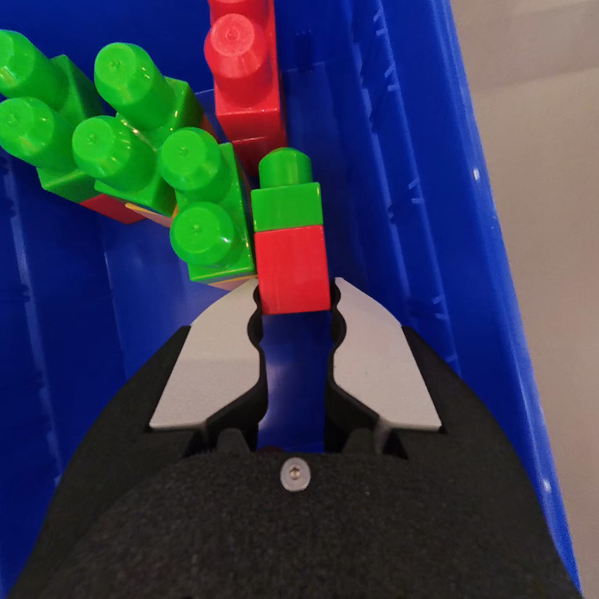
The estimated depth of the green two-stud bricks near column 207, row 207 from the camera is 10 centimeters.
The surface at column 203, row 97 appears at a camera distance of 18 centimeters.
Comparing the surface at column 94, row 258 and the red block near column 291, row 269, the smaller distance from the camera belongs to the red block near column 291, row 269.
